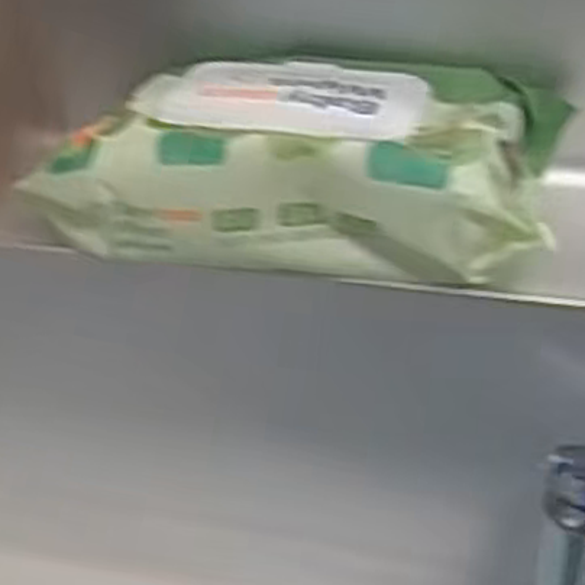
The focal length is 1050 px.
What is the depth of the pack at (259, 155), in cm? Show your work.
Endpoints: (16, 190), (547, 225)
Physical span: about 20.1 cm
Apparent span = sqrt((547 - 16)^2 + (225 - 190)^2) = 532 px
Depth = focal length * physical span / apparent span = 1050 * 20.1 / 532 = 39.7 cm
